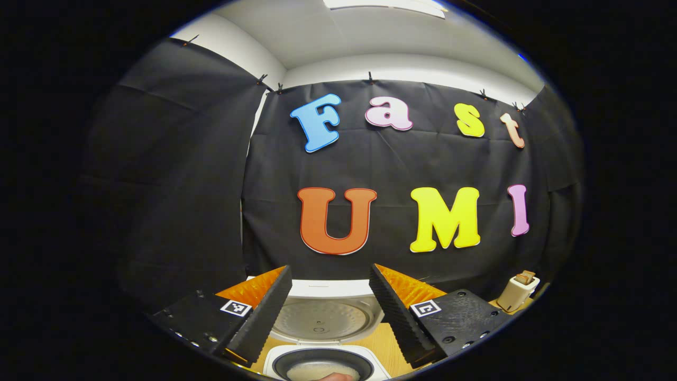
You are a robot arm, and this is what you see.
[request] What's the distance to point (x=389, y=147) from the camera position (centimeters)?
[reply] 65.2 centimeters.
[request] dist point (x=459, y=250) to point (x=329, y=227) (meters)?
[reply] 0.548 meters.
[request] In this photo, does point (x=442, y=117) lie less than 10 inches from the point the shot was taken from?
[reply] No.
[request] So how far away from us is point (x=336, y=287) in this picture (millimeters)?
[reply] 209 millimeters.
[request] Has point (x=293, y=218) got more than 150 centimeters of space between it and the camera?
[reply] No.
